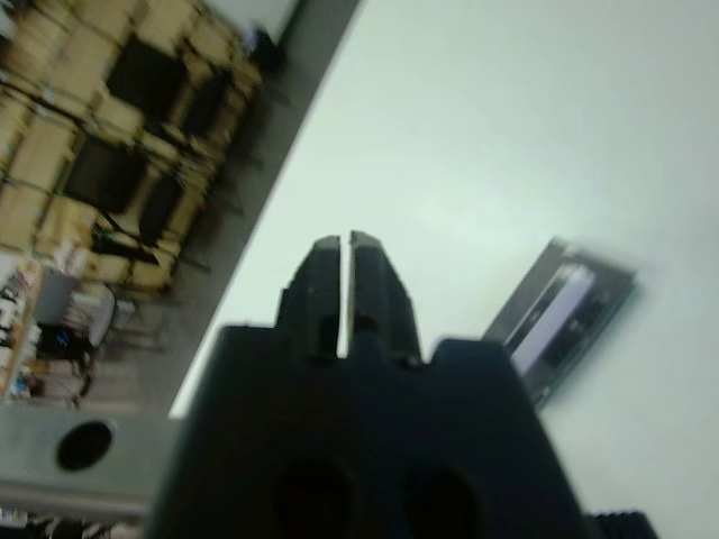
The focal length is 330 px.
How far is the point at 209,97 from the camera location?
2.103 metres

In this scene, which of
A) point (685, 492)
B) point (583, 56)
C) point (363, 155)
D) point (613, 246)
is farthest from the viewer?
point (363, 155)

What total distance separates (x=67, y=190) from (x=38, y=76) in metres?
0.747

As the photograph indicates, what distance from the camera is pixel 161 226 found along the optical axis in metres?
2.129

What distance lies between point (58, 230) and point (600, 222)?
3169mm

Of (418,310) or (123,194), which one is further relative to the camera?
(123,194)

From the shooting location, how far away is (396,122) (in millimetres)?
425

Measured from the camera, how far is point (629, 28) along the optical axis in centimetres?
26.8

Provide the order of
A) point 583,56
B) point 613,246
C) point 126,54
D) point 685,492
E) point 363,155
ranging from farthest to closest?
point 126,54 → point 363,155 → point 583,56 → point 613,246 → point 685,492

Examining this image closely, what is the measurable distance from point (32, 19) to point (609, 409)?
3106mm

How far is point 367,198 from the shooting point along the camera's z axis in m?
0.419

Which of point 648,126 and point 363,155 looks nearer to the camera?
point 648,126

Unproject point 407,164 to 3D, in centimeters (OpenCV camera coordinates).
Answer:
(7.6, -12.7, 39.1)

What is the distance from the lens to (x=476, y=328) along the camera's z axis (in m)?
0.287

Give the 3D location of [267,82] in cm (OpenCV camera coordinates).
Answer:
(-60.4, -152.6, 266.3)

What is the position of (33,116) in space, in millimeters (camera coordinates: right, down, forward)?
(-2026, -1019, 2101)

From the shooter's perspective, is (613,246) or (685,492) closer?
(685,492)

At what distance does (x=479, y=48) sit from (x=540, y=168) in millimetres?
183

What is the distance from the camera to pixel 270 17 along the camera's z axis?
2437 millimetres

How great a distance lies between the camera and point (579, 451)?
8.65 inches

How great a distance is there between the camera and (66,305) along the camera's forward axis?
2.256 m

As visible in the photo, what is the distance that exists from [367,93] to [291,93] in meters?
2.143

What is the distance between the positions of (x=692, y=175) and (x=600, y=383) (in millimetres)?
155
